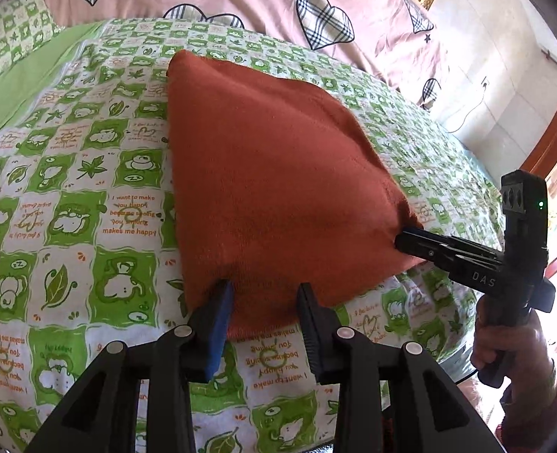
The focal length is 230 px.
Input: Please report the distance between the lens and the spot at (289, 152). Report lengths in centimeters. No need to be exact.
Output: 19
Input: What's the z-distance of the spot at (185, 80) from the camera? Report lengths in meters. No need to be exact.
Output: 0.20
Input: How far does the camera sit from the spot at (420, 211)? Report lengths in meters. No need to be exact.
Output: 0.29
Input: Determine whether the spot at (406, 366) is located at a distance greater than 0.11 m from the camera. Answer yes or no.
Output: no
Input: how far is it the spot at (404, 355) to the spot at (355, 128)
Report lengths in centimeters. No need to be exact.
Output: 29
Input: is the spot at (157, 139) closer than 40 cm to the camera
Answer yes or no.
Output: yes
